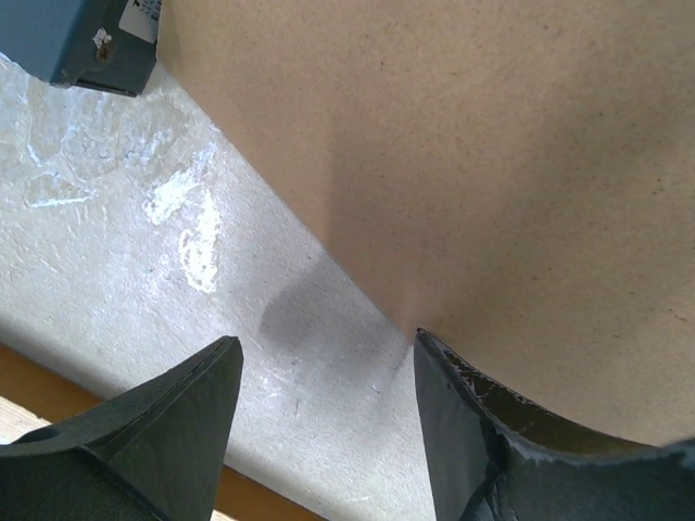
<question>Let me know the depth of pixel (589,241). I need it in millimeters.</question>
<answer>146 mm</answer>
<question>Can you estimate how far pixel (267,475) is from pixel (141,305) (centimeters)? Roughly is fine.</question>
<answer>8 cm</answer>
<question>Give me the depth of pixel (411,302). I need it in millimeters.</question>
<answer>155 mm</answer>
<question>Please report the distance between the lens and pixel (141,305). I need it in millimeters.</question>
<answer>164 mm</answer>
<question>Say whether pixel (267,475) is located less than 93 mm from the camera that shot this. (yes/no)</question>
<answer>no</answer>
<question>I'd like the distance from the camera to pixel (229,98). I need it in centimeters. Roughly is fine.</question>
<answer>14 cm</answer>
